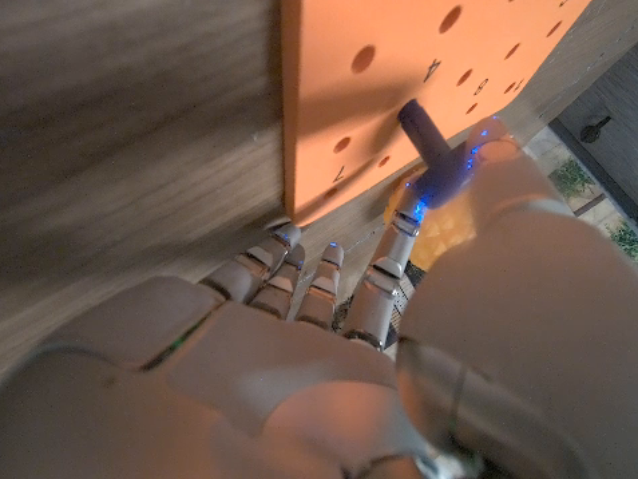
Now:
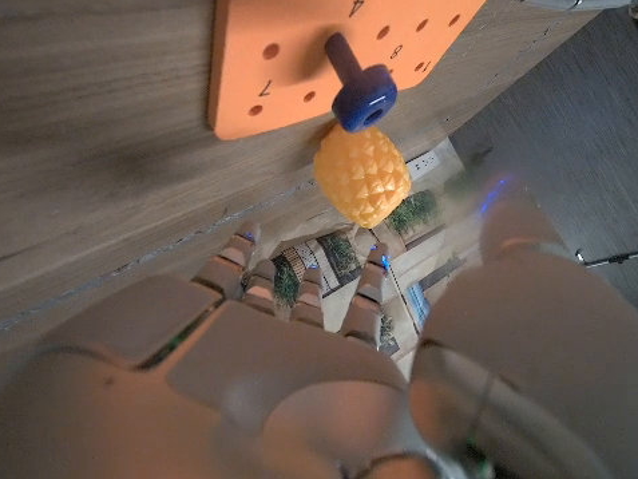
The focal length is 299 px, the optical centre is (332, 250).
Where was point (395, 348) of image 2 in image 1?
hidden
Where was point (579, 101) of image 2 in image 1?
out of view
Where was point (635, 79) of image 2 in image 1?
out of view
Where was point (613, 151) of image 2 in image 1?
out of view
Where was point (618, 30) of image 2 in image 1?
out of view
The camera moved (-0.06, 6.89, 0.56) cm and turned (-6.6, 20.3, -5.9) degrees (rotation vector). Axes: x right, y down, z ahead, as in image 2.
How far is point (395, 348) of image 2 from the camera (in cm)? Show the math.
Same point in image 1: hidden, so can't triangulate
Estimated depth ≈ 73.7 cm
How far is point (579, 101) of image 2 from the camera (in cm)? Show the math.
Same point in image 1: out of view, so can't triangulate
Estimated depth ≈ 149.2 cm
